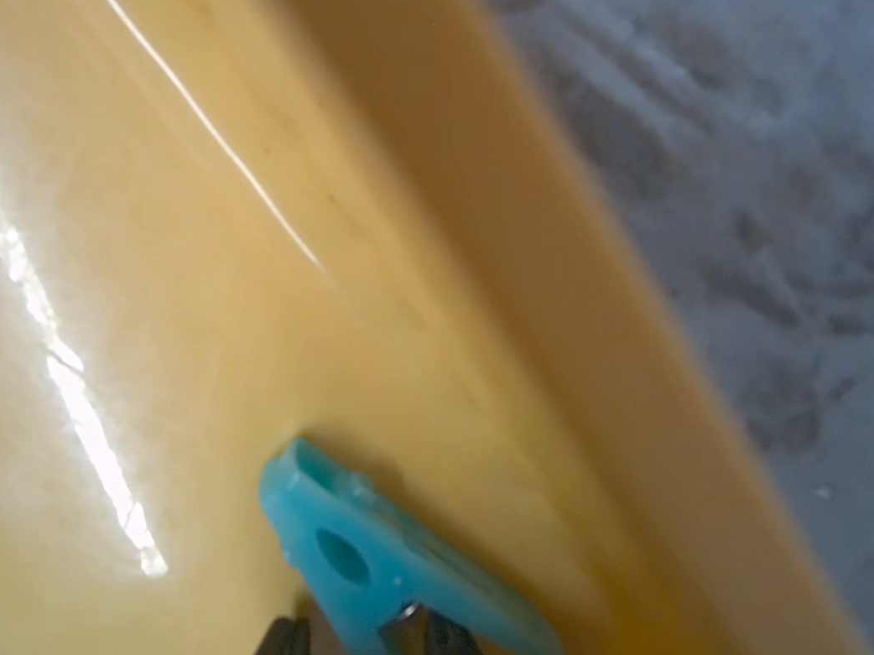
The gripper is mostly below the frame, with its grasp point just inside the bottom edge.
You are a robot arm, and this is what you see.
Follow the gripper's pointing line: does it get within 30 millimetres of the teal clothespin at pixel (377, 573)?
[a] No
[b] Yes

b

